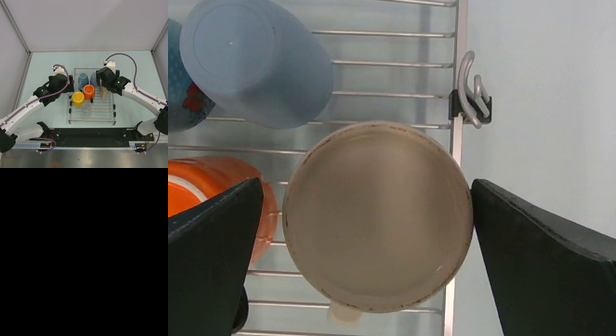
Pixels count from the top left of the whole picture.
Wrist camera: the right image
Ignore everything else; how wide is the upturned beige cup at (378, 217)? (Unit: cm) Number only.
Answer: 7.3
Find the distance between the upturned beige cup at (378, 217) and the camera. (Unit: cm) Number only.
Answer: 13.9
